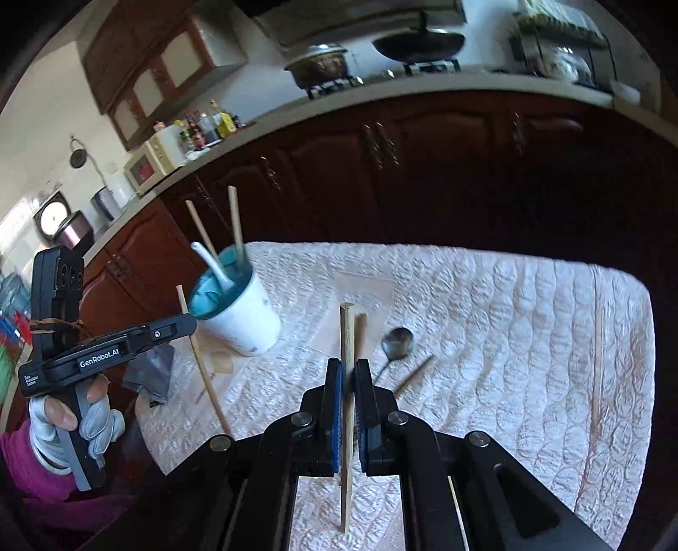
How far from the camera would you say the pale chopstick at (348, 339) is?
~109 mm
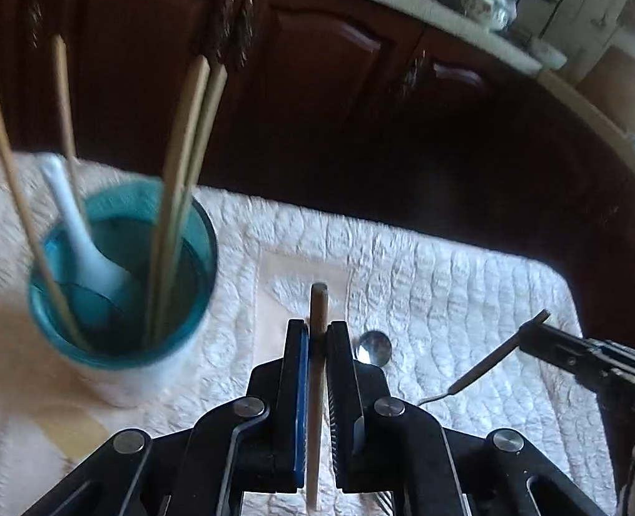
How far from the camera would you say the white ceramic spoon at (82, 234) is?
~217 mm
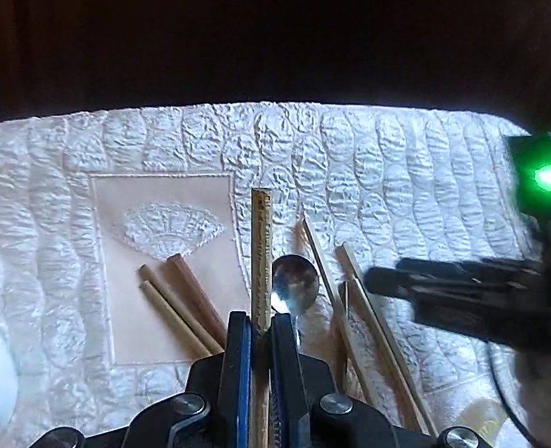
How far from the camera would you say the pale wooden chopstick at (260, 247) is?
~118 mm
